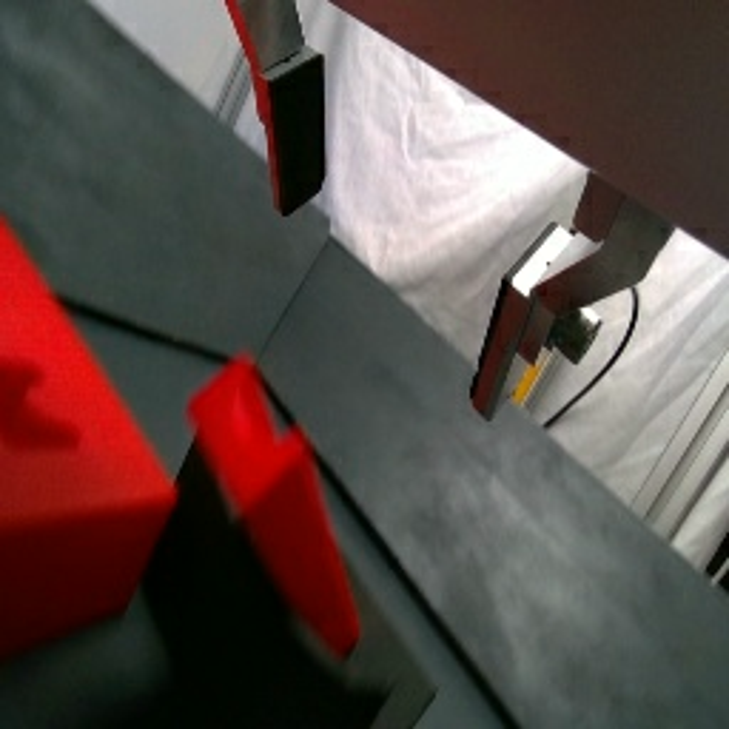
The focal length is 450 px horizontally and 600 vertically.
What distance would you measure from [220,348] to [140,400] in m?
0.15

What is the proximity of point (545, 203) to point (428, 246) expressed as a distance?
0.16m

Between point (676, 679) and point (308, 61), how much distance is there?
0.41 meters

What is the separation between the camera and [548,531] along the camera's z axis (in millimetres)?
401

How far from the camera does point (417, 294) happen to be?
0.65 meters

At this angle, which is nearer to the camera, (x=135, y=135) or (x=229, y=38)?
(x=135, y=135)

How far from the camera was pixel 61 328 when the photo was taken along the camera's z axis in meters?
0.22

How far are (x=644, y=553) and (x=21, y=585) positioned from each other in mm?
447

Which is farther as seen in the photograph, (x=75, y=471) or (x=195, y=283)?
(x=195, y=283)

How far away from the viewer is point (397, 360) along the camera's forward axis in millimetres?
517

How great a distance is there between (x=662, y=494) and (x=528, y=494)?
6.24 inches

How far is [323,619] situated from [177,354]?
29.3 centimetres

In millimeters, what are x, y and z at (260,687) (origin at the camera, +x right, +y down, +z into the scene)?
(-36, 91, 167)

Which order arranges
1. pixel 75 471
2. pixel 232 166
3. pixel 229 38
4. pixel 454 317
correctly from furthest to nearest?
pixel 229 38 > pixel 454 317 > pixel 232 166 > pixel 75 471

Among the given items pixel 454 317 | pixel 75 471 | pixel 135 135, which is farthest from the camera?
pixel 454 317

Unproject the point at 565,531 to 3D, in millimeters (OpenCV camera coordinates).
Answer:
(190, 111, 402)

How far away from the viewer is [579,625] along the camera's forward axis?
0.36 meters

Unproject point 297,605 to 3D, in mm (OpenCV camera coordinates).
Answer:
(-23, 69, 172)

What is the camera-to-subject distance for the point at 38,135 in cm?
33.7

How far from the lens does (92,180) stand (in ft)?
1.21

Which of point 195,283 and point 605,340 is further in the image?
point 605,340

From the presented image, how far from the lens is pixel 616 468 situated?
20.16 inches

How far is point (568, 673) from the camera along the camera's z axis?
0.34m
